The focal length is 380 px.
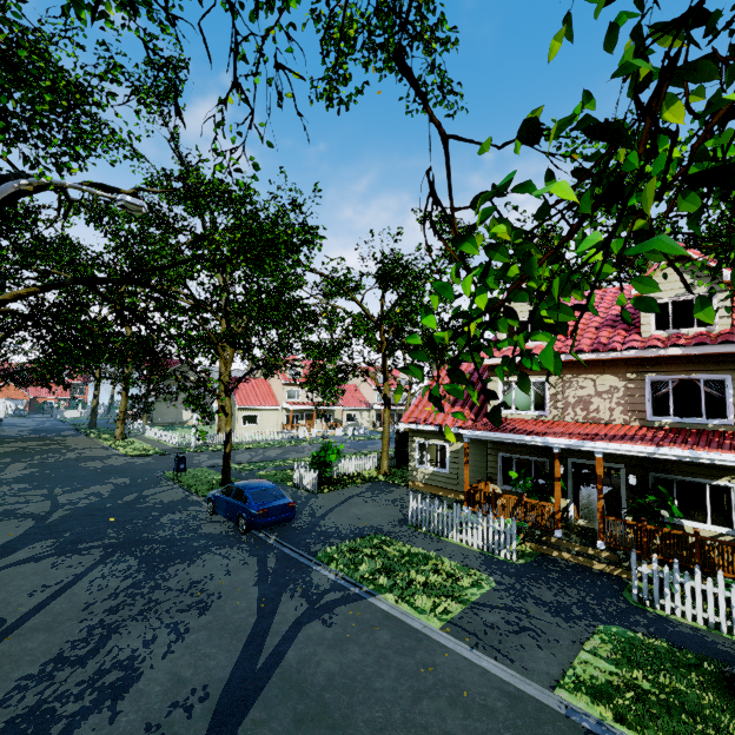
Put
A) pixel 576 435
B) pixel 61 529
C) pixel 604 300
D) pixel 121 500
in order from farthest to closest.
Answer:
pixel 121 500, pixel 604 300, pixel 61 529, pixel 576 435

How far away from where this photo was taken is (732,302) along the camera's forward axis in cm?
1136

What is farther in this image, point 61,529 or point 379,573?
point 61,529

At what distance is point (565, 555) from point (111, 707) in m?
11.1

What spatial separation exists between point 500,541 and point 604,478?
42.7ft

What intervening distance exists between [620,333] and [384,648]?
11.9 metres

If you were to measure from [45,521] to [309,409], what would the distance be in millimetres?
34033

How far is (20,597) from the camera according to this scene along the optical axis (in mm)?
8675

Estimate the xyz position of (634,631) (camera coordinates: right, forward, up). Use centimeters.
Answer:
(549, 774, -544)

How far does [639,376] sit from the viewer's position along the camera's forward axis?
476 inches

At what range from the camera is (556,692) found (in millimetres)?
6265

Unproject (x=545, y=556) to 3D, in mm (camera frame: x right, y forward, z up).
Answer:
(5356, 11297, -5667)

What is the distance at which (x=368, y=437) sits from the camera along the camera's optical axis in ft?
149

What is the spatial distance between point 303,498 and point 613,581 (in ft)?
39.0

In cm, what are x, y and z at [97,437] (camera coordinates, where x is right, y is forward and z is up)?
(-2725, 3837, -707)

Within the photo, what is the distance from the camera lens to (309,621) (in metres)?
8.04

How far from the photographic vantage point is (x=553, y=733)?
547 cm

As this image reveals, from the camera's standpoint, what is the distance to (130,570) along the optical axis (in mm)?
10090

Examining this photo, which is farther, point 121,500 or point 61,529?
point 121,500

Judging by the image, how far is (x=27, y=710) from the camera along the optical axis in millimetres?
5648

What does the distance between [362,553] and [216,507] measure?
259 inches

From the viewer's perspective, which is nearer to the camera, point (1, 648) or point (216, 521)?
point (1, 648)

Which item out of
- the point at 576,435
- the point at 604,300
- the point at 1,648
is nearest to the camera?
the point at 1,648
